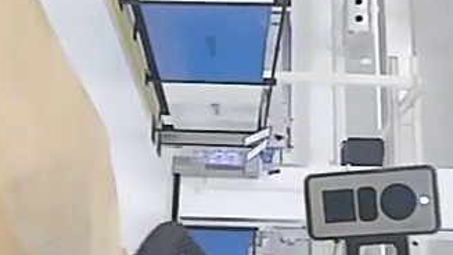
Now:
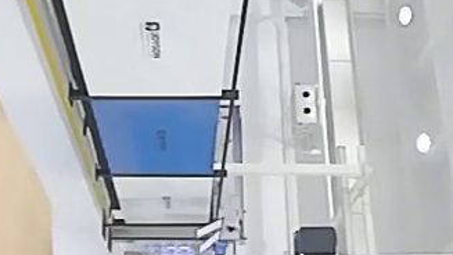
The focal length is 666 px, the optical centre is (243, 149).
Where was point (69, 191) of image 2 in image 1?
[119, 97]
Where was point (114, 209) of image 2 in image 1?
[163, 115]
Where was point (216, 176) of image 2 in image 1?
[265, 84]
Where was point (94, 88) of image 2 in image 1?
out of view
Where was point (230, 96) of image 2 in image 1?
[282, 2]
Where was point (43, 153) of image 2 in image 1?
[92, 59]
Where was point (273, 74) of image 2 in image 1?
out of view
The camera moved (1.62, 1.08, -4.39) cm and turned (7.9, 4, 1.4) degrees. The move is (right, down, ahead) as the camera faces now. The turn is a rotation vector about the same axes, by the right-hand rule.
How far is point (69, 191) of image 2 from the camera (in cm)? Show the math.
In image 1: (119, 97)
Lens distortion: small
Corrected for the turn = (119, 97) rotated by (-7.9, -4, -1.4) degrees = (70, 193)
Parallax in y = 193 - 191 = 2 px, too small to triangulate
Depth by eye ≈ 476.2 cm
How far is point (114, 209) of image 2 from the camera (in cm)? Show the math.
In image 1: (163, 115)
Lens distortion: small
Corrected for the turn = (163, 115) rotated by (-7.9, -4, -1.4) degrees = (115, 210)
Parallax in x = 115 - 114 = 1 px, too small to triangulate
Depth by eye ≈ 647.1 cm
